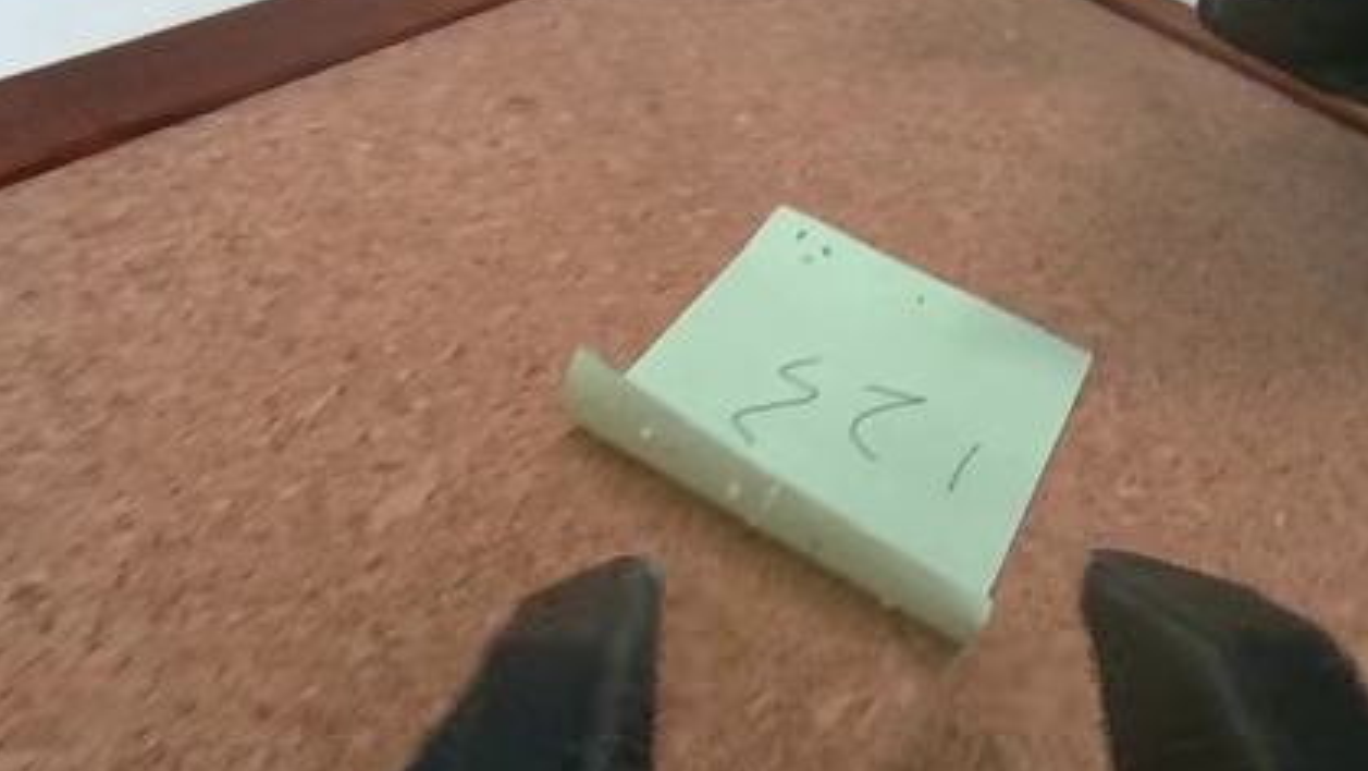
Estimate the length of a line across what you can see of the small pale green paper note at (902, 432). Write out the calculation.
Physical span ≈ 5.0 cm
Edges: (684, 313), (1030, 502)
Apparent span = √((1030 - 684)² + (502 - 313)²) = 394 px
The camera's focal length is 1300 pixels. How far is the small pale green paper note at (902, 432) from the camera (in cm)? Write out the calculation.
Distance = focal length · physical span / apparent span = 1300 · 5.0 / 394 = 16.5 cm
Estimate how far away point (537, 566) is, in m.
0.133
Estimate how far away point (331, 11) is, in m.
0.200
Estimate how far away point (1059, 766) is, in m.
0.131
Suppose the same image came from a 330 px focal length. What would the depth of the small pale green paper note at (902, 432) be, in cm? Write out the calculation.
Distance = focal length · physical span / apparent span = 330 · 5.0 / 394 = 4.2 cm
